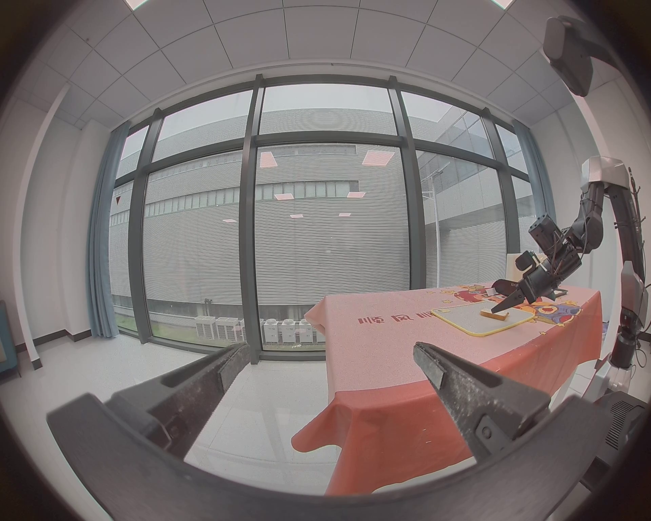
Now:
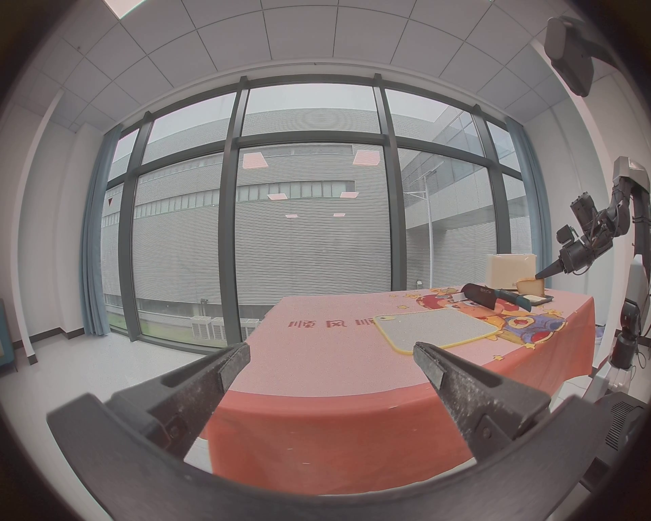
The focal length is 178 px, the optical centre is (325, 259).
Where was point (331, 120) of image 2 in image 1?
[349, 121]
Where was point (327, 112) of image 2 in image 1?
[345, 113]
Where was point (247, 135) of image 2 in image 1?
[264, 134]
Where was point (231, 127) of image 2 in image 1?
[250, 125]
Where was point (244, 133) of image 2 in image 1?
[261, 132]
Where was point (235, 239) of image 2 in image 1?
[255, 239]
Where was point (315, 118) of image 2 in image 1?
[334, 118]
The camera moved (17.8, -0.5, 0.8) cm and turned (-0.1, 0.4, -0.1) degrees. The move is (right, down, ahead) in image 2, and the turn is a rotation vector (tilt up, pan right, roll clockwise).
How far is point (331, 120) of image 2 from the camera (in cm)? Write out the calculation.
Match in image 1: (349, 121)
Lens distortion: too large to triangulate
Depth ~ 148.8 cm
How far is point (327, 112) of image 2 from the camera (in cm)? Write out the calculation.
Match in image 1: (345, 113)
Lens distortion: too large to triangulate
Depth ~ 148.4 cm
